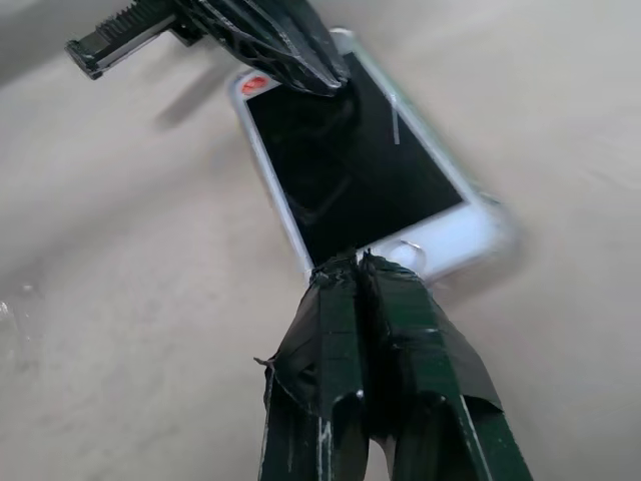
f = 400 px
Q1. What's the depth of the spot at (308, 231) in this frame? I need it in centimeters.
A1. 12.1

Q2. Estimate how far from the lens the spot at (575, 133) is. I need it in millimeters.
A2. 115

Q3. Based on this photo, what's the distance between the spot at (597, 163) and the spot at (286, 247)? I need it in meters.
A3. 0.093

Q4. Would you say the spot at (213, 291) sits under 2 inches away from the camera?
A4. No.

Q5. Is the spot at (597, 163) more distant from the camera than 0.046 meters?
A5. Yes.

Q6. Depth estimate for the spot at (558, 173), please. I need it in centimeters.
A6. 11.1

